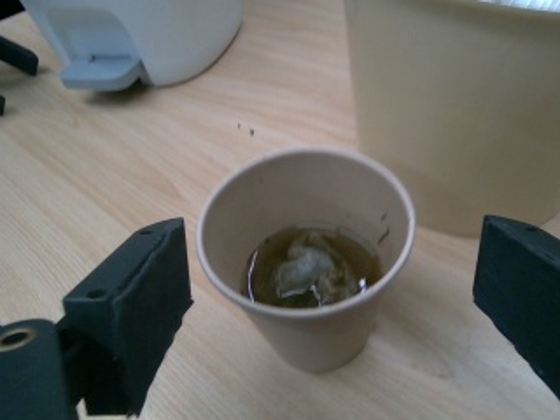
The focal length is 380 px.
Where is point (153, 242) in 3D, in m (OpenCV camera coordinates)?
(-0.028, 0.007, 0.085)

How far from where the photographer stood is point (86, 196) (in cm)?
27.6

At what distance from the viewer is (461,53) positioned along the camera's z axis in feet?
0.462

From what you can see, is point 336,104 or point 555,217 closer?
point 555,217

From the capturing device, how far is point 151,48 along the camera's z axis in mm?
327

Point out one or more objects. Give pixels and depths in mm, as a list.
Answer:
- cream container [497, 97]: 147 mm
- small paper cup [307, 254]: 168 mm

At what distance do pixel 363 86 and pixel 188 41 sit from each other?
0.205 meters

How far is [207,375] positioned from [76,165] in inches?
8.06

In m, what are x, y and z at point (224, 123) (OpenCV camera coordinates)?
(-0.044, -0.070, 0.311)

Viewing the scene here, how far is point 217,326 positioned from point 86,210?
13.6 centimetres

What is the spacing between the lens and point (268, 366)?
18.2 centimetres

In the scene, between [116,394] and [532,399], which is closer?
[116,394]

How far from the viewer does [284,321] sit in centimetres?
11.5

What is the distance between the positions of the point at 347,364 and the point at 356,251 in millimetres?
56

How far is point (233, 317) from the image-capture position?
0.201 metres

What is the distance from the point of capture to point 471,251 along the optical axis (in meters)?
0.206

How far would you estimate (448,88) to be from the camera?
0.154 meters

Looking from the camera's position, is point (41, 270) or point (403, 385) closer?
point (403, 385)
